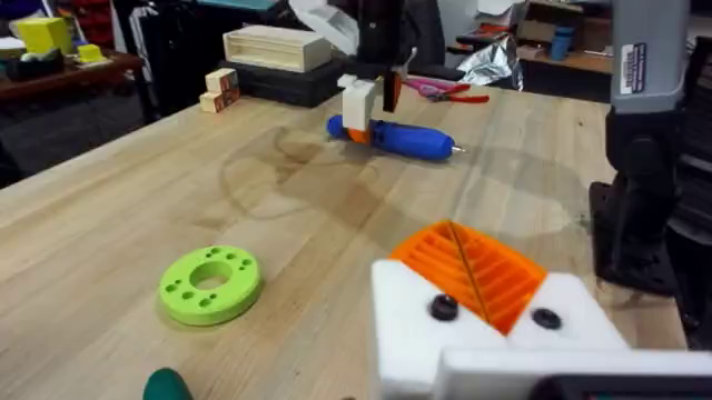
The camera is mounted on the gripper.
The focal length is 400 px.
Tell me if the spot at pixel (502,41) is beyond 3.5 m from the camera. True or false? false
Distance of the spot at pixel (278,137) from camera < 0.3 m? True or false? false
Which one's nearer, the spot at pixel (85,92) or the spot at pixel (383,129)? spot at pixel (383,129)
The spot at pixel (373,79) — depth (metres)? Digits only. 0.544
From the camera, how far is the spot at pixel (125,363) (metres)? Digits only. 0.316
How far away from the viewer does the spot at pixel (158,161) sit (metres)? Digits only. 0.593
